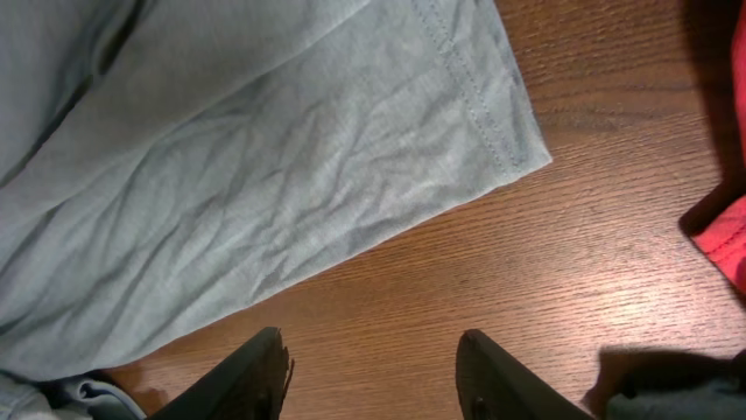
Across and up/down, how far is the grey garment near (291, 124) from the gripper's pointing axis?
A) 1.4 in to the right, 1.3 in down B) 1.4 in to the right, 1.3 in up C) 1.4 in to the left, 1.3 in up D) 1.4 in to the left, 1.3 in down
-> C
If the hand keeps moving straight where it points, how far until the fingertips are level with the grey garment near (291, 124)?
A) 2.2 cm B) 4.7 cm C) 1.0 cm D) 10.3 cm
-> D
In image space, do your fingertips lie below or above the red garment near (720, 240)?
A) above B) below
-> B
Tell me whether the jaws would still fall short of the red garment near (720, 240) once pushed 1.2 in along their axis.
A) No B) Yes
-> B
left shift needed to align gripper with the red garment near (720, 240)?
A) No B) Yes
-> A
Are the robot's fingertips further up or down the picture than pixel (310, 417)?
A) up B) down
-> A
